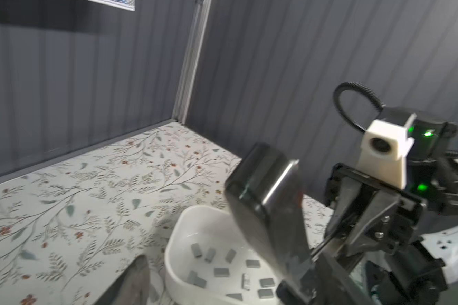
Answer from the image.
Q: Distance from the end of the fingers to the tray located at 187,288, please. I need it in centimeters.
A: Approximately 28.8cm
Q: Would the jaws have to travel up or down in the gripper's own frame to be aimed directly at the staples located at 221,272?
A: Down
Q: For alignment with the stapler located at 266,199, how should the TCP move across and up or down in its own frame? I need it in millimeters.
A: Right 14mm, up 28mm
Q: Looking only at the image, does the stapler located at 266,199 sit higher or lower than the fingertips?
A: Higher
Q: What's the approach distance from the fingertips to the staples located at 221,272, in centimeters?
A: Approximately 21.7cm
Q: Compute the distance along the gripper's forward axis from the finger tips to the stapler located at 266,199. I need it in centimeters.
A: Approximately 0.6cm
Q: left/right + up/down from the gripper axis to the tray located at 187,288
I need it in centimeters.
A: Left 6.1cm, down 24.3cm
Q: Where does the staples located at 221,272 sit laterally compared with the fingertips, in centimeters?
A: Left 1.6cm
